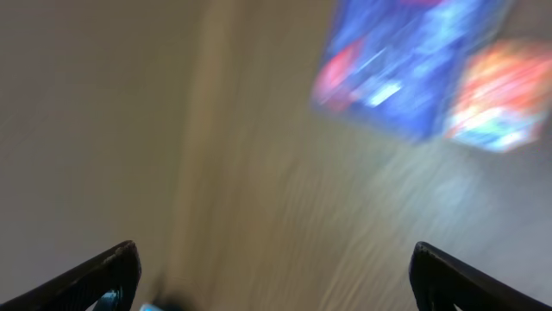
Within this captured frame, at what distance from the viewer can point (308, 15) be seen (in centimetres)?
35.0

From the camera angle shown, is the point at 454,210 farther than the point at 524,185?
Yes

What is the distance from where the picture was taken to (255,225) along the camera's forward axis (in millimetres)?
457

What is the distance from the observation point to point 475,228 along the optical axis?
26.3 cm

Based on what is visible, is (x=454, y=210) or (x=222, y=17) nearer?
(x=454, y=210)

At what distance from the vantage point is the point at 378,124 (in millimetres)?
308

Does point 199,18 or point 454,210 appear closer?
point 454,210

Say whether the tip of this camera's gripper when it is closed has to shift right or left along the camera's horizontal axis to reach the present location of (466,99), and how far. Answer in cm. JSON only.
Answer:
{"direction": "right", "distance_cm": 16.6}

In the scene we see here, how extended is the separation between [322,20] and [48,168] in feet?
1.429

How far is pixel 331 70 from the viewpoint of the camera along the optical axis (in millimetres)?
306

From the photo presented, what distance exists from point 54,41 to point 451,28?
0.445 metres

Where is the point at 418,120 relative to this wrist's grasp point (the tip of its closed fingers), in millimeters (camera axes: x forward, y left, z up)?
(165, -136, 66)

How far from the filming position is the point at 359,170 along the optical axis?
0.331 m

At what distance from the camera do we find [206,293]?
22.75 inches

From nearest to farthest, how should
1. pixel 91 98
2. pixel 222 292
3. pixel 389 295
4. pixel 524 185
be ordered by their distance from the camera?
1. pixel 524 185
2. pixel 389 295
3. pixel 91 98
4. pixel 222 292

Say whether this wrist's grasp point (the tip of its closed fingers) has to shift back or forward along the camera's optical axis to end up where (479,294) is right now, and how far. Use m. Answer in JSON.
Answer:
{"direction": "back", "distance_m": 0.031}

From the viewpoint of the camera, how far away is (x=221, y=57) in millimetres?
462

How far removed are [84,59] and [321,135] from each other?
0.338 m

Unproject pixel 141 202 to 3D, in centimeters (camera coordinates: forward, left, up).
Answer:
(55.1, 26.2, -9.5)

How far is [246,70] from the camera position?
0.430m

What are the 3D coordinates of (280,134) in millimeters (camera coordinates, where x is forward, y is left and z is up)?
(401, -10, 29)

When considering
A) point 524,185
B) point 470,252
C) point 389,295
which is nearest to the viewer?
point 524,185

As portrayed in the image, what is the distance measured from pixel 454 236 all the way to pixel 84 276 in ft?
1.021

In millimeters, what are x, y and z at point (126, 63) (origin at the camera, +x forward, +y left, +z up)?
(422, 224, 138)

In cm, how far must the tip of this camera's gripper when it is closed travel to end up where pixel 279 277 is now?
37.6

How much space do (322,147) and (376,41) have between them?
13.7 centimetres

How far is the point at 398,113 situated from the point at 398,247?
151mm
